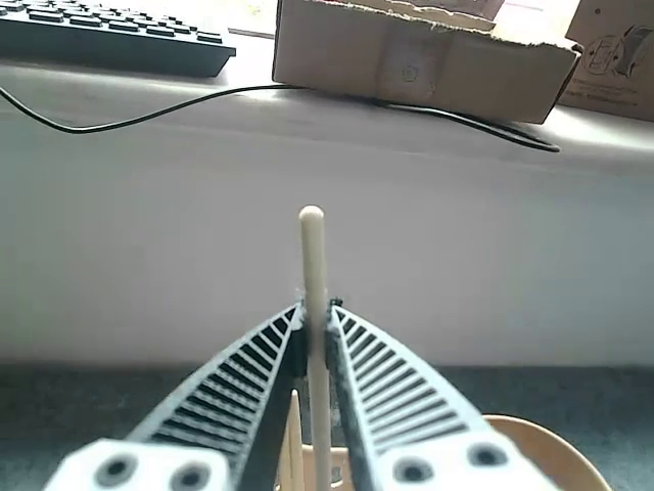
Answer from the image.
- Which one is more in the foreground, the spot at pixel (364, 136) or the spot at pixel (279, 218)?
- Looking at the spot at pixel (364, 136) and the spot at pixel (279, 218), the camera sits closer to the spot at pixel (364, 136).
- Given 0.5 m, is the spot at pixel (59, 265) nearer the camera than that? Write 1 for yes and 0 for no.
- 1
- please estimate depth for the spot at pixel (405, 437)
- The z-distance from the camera to the spot at pixel (405, 437) is 0.082 m.
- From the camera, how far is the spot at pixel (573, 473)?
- The distance from the camera to the spot at pixel (573, 473) is 0.197 m.
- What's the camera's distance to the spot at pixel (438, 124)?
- From where the picture was taken, the spot at pixel (438, 124) is about 0.303 m away.
